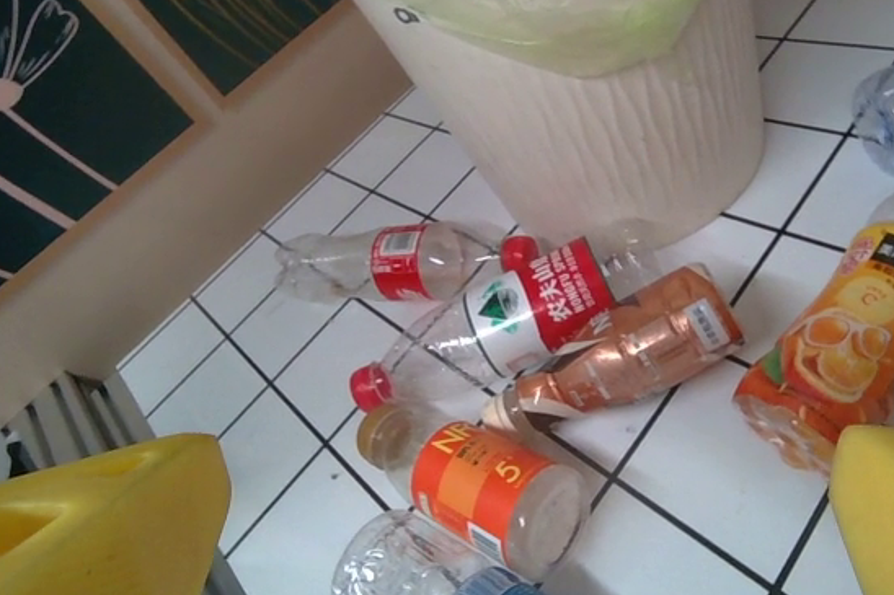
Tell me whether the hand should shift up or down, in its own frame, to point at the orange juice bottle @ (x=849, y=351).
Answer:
down
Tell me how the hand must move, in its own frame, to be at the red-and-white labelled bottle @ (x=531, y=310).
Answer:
8 millimetres to the right, 154 millimetres down, 270 millimetres forward
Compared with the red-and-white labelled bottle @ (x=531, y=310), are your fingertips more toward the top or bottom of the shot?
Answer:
bottom
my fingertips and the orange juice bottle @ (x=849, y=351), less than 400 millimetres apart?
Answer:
yes
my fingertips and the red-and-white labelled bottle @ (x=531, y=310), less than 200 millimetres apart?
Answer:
no
